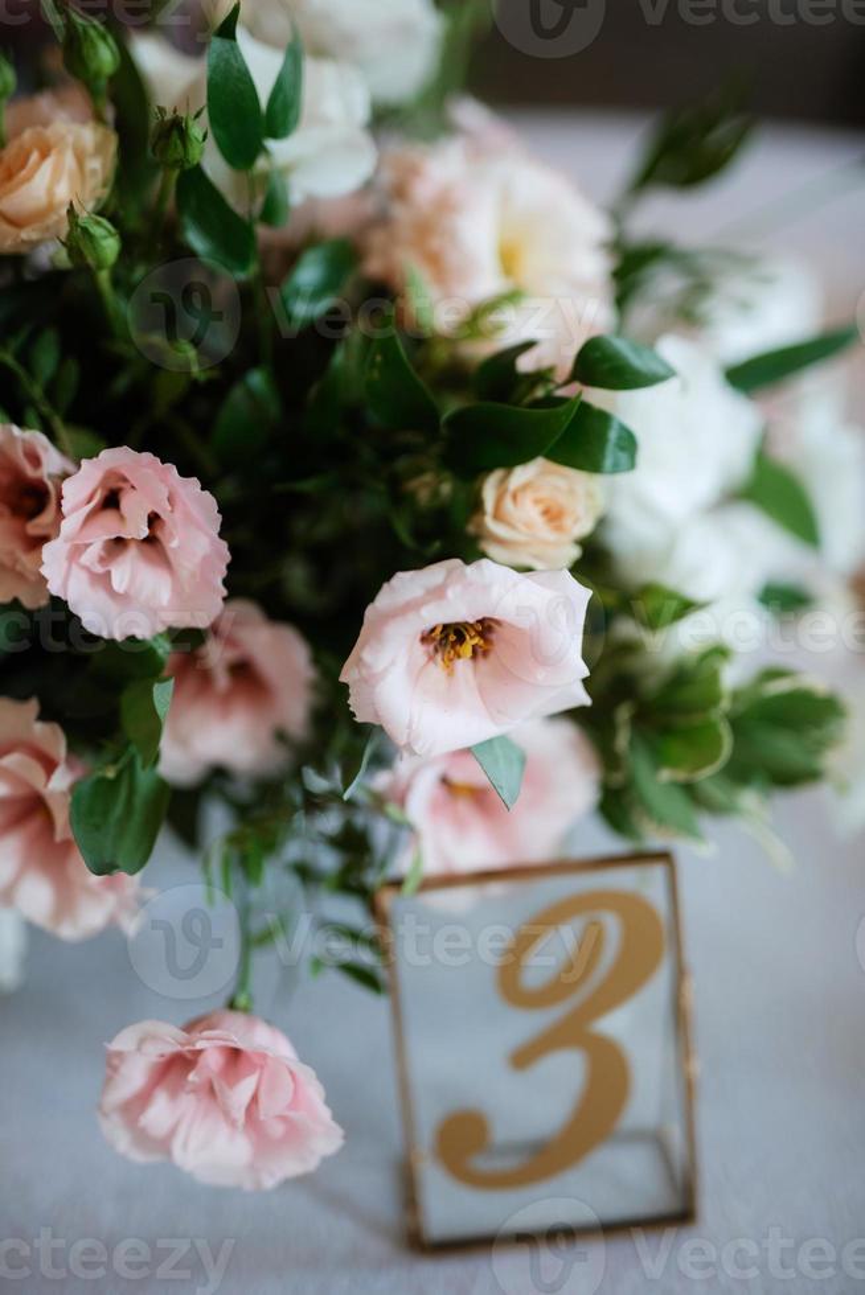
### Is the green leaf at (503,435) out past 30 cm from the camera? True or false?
true

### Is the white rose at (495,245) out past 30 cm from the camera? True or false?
true

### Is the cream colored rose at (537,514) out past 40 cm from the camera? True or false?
true

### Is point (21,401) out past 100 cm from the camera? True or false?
false

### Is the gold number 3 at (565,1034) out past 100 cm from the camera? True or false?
false

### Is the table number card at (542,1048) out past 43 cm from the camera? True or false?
true

